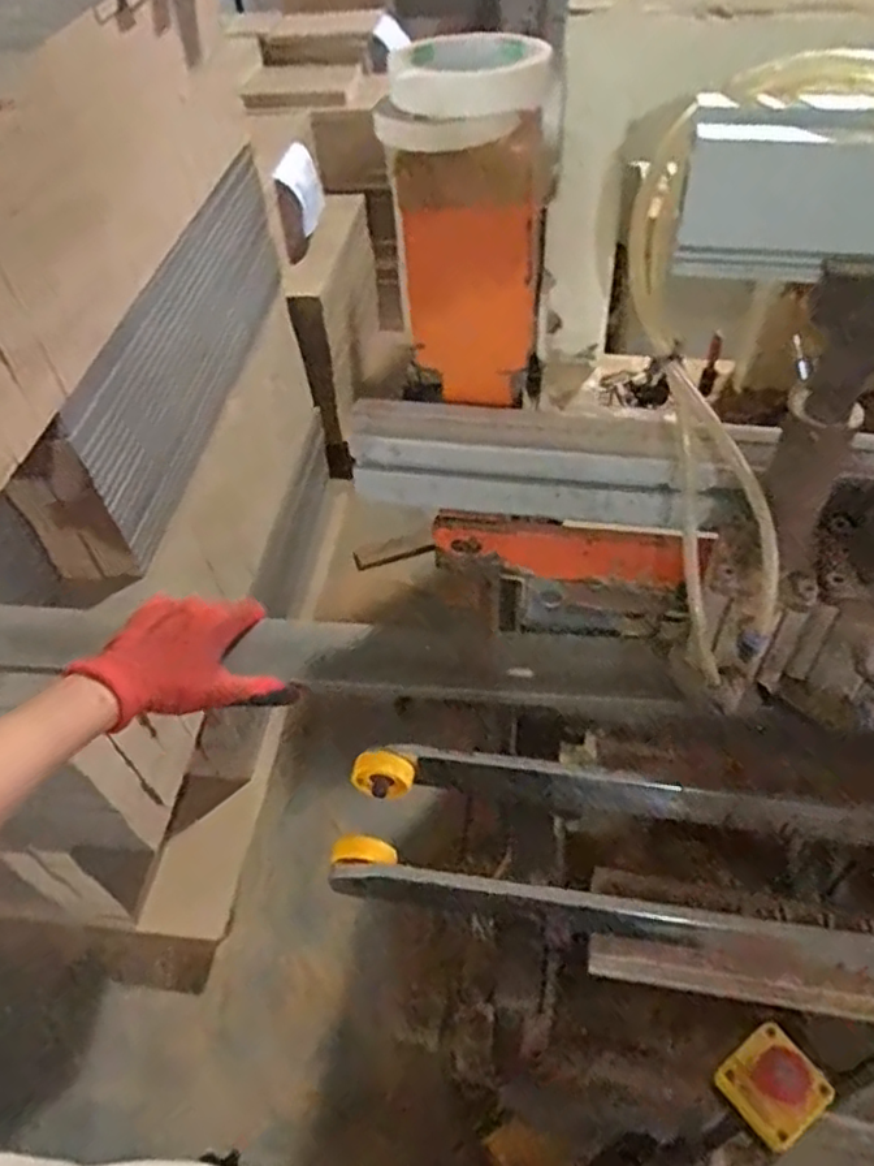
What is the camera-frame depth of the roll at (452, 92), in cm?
47.6
